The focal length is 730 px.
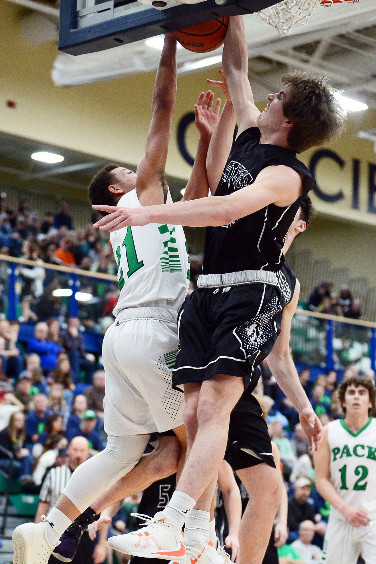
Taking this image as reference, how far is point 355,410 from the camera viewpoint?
699 centimetres

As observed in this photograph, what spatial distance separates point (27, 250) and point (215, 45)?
33.6 feet

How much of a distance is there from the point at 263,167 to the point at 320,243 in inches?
725

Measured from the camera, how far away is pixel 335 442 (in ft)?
23.0

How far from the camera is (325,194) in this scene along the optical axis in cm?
1830

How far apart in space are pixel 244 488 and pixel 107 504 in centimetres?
224

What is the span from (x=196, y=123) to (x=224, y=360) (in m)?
1.73

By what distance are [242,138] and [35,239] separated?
11.4m

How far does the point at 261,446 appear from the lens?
415 cm

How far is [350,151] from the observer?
19.2 metres

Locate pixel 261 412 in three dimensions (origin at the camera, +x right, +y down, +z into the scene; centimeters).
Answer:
(43, 76, 424)

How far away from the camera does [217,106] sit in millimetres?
4629

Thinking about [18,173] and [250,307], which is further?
[18,173]

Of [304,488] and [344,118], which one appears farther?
[304,488]

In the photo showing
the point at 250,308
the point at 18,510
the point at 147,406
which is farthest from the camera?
the point at 18,510

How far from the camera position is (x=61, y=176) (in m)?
19.0

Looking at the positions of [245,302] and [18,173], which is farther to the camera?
[18,173]

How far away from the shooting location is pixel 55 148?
48.3 ft

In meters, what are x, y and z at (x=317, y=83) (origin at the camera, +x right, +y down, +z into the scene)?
(0.67, -1.03, 3.76)

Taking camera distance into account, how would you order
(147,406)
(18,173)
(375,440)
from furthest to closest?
(18,173), (375,440), (147,406)

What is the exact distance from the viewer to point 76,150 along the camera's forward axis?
14.7m

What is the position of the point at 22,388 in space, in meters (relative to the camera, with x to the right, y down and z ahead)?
(-2.27, 1.46, 9.95)

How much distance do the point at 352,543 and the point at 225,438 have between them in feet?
12.7
